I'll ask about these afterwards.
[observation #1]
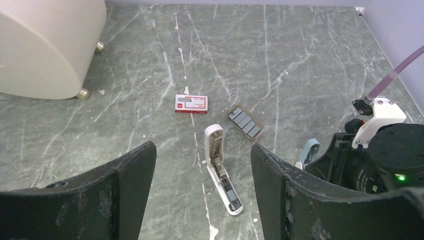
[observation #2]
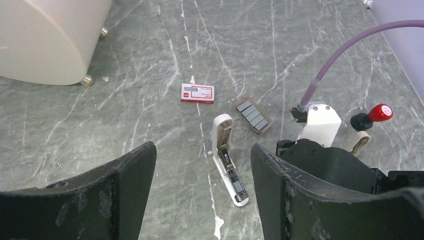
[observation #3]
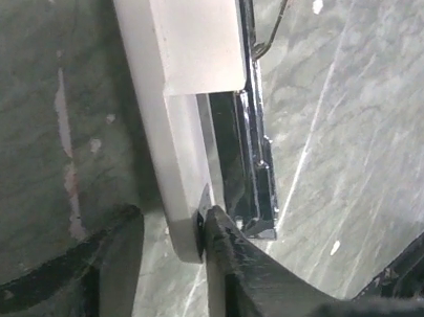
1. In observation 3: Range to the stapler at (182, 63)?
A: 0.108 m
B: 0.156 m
A
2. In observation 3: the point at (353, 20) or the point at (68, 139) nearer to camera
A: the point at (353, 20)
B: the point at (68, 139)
B
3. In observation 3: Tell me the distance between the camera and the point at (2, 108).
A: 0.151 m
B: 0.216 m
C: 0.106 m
C
